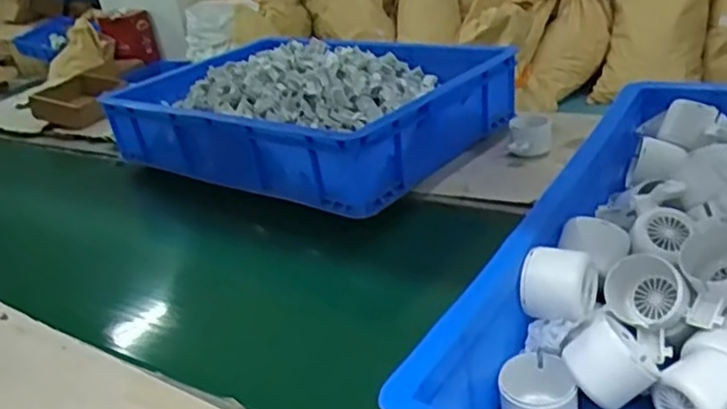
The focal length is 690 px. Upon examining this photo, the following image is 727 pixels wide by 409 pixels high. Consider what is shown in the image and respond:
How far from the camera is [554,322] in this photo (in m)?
0.54

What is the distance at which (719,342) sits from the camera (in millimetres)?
530

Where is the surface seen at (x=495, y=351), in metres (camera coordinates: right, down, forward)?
(0.102, 0.114, 0.537)

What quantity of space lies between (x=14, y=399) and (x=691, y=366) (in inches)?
24.41

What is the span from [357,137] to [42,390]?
437 mm

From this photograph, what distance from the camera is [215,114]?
0.98m

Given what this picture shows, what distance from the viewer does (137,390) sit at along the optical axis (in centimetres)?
67.3

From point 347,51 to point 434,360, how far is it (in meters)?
0.76

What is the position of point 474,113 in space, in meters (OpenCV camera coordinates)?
(0.165, -0.134, 1.025)

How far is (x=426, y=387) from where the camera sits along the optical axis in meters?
0.45

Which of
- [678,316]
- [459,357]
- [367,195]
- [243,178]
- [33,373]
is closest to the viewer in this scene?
[459,357]

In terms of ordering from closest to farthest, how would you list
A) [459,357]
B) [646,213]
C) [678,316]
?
[459,357] → [678,316] → [646,213]

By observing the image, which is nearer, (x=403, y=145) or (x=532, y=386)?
(x=532, y=386)

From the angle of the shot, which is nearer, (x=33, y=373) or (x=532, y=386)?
(x=532, y=386)

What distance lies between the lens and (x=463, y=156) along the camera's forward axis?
3.300 ft

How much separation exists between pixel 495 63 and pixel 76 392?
71.4 centimetres

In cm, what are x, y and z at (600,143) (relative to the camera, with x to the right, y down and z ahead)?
(24.7, -6.4, 72.2)

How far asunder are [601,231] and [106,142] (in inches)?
38.62

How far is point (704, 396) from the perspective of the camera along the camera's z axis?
1.604ft

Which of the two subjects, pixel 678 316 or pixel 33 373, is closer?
pixel 678 316

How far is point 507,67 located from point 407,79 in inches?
6.38

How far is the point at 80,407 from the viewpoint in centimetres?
66.9

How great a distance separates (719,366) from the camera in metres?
0.50
